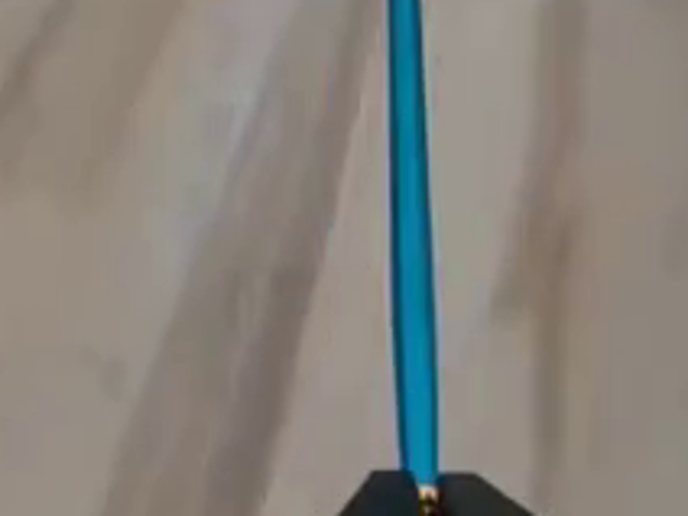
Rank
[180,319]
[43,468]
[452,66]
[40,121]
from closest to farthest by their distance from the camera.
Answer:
1. [43,468]
2. [180,319]
3. [40,121]
4. [452,66]

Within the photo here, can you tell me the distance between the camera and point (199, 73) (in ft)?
0.752

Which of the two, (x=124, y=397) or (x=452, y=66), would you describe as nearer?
(x=124, y=397)

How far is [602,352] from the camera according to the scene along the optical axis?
0.632ft

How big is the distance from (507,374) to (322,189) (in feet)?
0.176

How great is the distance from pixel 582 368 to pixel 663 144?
66mm

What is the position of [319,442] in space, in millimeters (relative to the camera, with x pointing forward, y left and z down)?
(174, 4, 31)

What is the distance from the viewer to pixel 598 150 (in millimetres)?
227

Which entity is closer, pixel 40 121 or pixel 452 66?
pixel 40 121

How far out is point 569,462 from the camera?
0.580ft

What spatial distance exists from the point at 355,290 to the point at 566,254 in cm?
4.4

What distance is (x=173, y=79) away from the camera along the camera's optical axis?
22.7 centimetres

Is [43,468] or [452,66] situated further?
[452,66]

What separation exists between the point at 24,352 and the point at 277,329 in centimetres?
4.4

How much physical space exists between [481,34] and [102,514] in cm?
14.4

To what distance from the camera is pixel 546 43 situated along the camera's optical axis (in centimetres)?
24.8

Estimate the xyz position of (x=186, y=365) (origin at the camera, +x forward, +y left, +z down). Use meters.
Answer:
(0.181, 0.027, 0.019)

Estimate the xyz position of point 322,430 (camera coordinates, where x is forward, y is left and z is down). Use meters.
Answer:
(0.176, 0.004, 0.029)

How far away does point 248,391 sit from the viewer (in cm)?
17.9

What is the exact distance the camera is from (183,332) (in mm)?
185

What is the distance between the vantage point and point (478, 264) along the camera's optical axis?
0.203 meters

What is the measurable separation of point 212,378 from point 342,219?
0.148ft

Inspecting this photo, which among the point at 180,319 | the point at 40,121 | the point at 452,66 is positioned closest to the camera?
the point at 180,319
